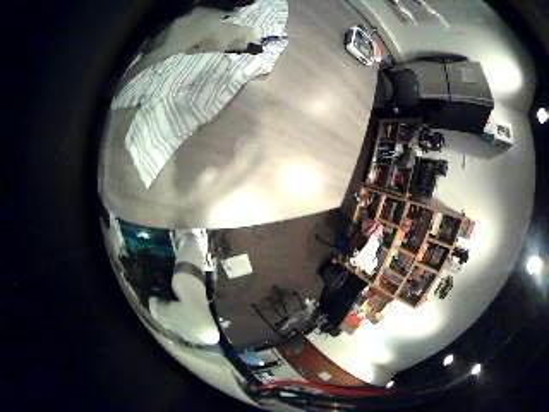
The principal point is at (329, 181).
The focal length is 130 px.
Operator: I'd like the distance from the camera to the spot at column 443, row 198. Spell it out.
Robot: One hundred forty-three centimetres
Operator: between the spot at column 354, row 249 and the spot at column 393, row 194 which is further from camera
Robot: The spot at column 393, row 194
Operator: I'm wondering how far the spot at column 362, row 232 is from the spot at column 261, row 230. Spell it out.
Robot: One hundred seven centimetres
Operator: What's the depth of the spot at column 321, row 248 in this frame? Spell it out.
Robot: One hundred eighty centimetres
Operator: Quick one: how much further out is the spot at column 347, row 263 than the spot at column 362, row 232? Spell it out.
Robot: Sixty-six centimetres
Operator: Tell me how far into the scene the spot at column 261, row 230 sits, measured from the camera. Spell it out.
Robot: One hundred fourteen centimetres
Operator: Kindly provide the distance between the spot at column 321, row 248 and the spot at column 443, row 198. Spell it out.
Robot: One hundred ninety-three centimetres
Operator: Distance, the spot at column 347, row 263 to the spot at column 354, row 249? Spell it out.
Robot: One hundred two centimetres
